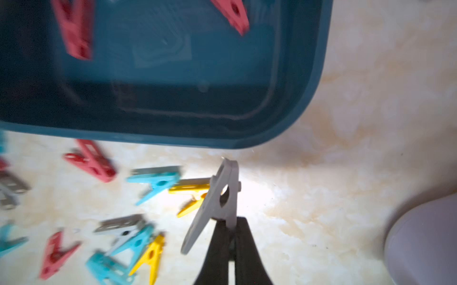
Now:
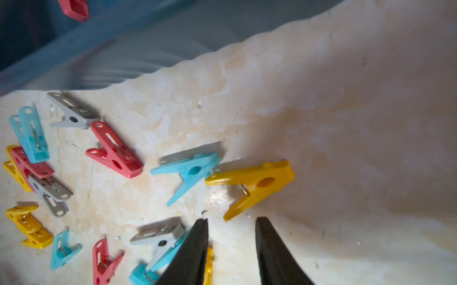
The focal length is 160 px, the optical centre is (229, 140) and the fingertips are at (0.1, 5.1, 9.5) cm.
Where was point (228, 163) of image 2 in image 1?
[185, 180]
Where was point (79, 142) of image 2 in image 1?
[51, 144]
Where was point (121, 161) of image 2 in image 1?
[100, 169]
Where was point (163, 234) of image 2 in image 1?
[127, 226]
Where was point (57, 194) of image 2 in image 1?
[12, 188]
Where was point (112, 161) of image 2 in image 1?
[91, 167]
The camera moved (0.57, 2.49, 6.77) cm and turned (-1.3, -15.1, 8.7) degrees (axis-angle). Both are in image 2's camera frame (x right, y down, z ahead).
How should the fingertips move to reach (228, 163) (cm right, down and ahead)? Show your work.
Match in image 1: (185, 180)
Lens distortion: small, but non-square pixels can throw off triangulation
Estimated depth ~ 11.2 cm
Right of the camera = (x - centre x) * depth / focal length = (228 - 229) * 11.2 / 160 = -0.1 cm
Down from the camera = (y - centre y) * depth / focal length = (163 - 140) * 11.2 / 160 = 1.6 cm
Offset = (right, down, depth) - fingertips = (-0.1, 1.6, 11.2) - (0.1, 5.1, 9.5) = (-0.2, -3.5, 1.7) cm
Between the fingers? no
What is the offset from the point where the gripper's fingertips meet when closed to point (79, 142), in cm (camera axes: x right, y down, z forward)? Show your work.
Match in image 1: (51, 144)
Lens distortion: small
Without the rotation = (51, 144) rotated by (1.3, 15.1, -8.7) degrees = (127, 159)
Parallax in x = 127 - 79 = 48 px
Pixels from centre = 127 - 229 = -102 px
Depth = (focal length * move right - pixels from centre * move ahead) / parallax = (160 * 0.57 - (-102) * 6.77) / 48 = (91.2 - (-690.54)) / 48 = 781.74 / 48 = 16.3 cm
Right of the camera = (x - centre x) * depth / focal length = (79 - 229) * 16.3 / 160 = -15.3 cm
Down from the camera = (y - centre y) * depth / focal length = (142 - 140) * 16.3 / 160 = 0.2 cm
Offset = (right, down, depth) - fingertips = (-15.3, 0.2, 16.3) - (0.1, 5.1, 9.5) = (-15.4, -4.9, 6.8) cm
Between the fingers? no
